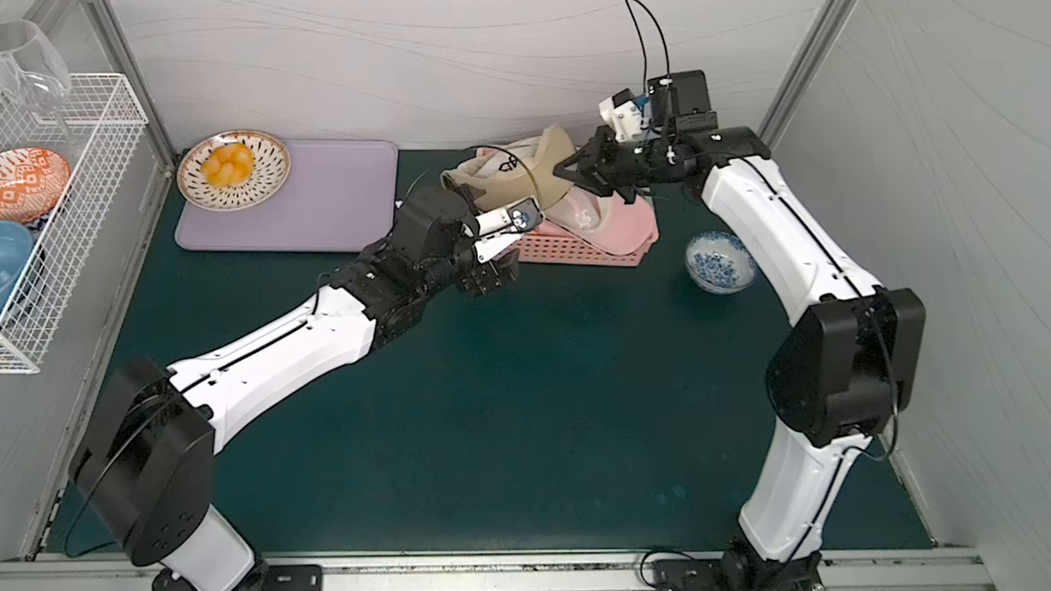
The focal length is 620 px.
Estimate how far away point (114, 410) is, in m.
0.457
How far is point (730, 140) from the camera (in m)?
0.651
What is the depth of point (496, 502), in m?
0.824
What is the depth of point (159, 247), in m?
1.089
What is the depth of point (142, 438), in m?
0.481
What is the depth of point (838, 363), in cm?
49.9
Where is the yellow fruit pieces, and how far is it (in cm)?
(231, 164), 115.9 cm
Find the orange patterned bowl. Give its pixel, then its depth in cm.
(23, 184), 72.9 cm
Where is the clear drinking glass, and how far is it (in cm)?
(40, 77), 69.9 cm
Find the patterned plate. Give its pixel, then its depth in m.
(224, 173), 1.149 m
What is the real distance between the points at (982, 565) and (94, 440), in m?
1.027
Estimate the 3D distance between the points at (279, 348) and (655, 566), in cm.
57.3
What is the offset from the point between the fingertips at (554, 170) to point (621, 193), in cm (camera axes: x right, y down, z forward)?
7.6, 3.4, -6.7
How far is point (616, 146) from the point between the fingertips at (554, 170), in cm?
11.4
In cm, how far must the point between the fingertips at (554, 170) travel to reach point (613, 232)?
19.8
